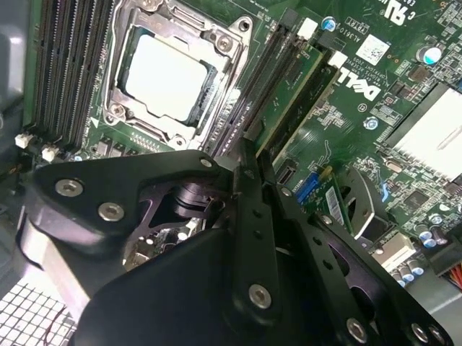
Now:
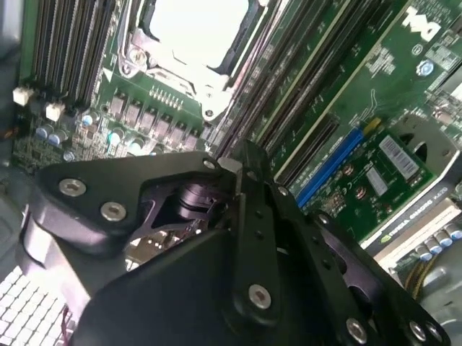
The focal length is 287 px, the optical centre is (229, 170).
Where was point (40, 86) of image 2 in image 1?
[38, 131]
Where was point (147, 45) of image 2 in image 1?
[124, 101]
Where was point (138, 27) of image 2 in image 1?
[117, 86]
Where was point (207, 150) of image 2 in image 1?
hidden
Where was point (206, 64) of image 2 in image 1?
[174, 118]
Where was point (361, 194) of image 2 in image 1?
hidden
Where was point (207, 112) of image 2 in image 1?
hidden
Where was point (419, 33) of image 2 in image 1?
[362, 94]
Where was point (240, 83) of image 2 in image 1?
[206, 133]
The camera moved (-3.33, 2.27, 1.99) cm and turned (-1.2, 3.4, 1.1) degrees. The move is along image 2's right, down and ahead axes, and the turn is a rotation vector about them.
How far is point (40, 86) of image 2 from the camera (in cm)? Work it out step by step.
In image 1: (38, 131)
Lens distortion: small
Without the rotation = (38, 131) rotated by (1.2, -3.4, -1.1) degrees = (11, 127)
Parallax in y = 127 - 86 = 41 px
Pixels from centre = 127 - 170 = -43 px
Depth = (focal length · move down - pixels from centre · move ahead) / parallax = (287 · 2.27 - (-43) · 1.99) / 41 = (651.49 - (-85.57)) / 41 = 737.06 / 41 = 18.0 cm
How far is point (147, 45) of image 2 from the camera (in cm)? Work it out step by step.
In image 1: (124, 101)
Lens distortion: small
Without the rotation = (124, 101) rotated by (1.2, -3.4, -1.1) degrees = (102, 95)
Parallax in y = 95 - 45 = 50 px
Pixels from centre = 95 - 170 = -75 px
Depth = (focal length · move down - pixels from centre · move ahead) / parallax = (287 · 2.27 - (-75) · 1.99) / 50 = (651.49 - (-149.25)) / 50 = 800.74 / 50 = 16.0 cm
